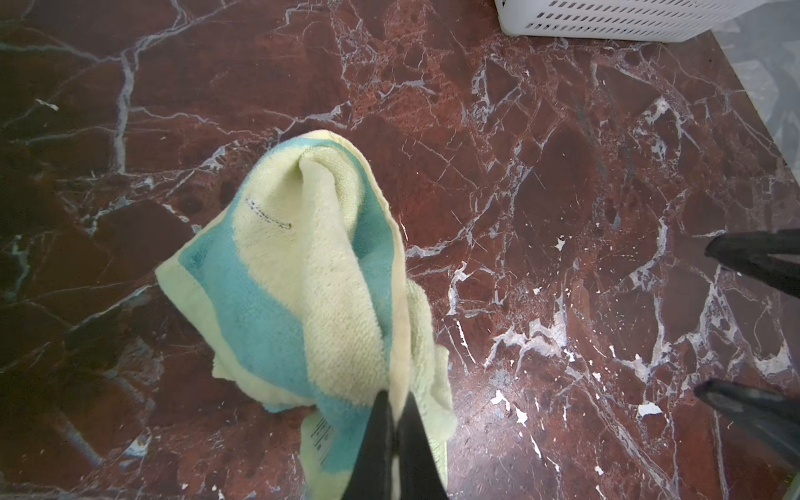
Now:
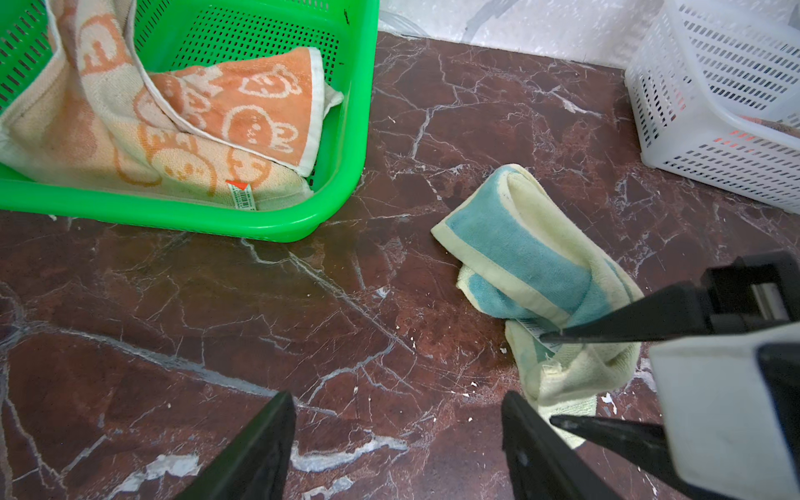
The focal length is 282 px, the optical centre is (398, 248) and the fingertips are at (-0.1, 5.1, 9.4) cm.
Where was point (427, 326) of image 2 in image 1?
[234, 455]
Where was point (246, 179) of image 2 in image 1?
out of view
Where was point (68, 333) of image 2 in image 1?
out of view
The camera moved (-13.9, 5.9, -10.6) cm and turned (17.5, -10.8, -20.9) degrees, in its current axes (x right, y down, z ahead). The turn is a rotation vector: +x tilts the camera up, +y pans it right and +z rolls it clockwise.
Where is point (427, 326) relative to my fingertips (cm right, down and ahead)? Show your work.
In image 1: (234, 455)
Lens distortion: small
With the camera's turn undone = (234, 455) rotated by (-17.5, 10.8, 20.9) degrees = (180, 501)
Disparity in x = 180 - 427 = -247 px
Pixels from centre = 180 - 398 = -218 px
Depth = (focal length * move right - pixels from centre * move ahead) / disparity = (282 * (-13.9) - (-218) * (-10.6)) / (-247) = (-3919.8 - 2310.8) / (-247) = -6230.6 / (-247) = 25.2 cm
Right of the camera ~ 2.6 cm
Down from the camera ~ 6.6 cm
Offset = (right, down, depth) - fingertips = (2.6, 6.6, 25.2) - (-0.1, 5.1, 9.4) = (2.7, 1.5, 15.8) cm
Would the fingertips close on that exact spot? no
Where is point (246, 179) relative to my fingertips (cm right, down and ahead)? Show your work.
In image 1: out of view, so can't triangulate
Estimated depth ~ 24.4 cm
Right of the camera ~ -13.3 cm
Down from the camera ~ -5.6 cm
Offset = (right, down, depth) - fingertips = (-13.3, -5.6, 24.4) - (-0.1, 5.1, 9.4) = (-13.2, -10.7, 15.0) cm
Would the fingertips close on that exact spot? no
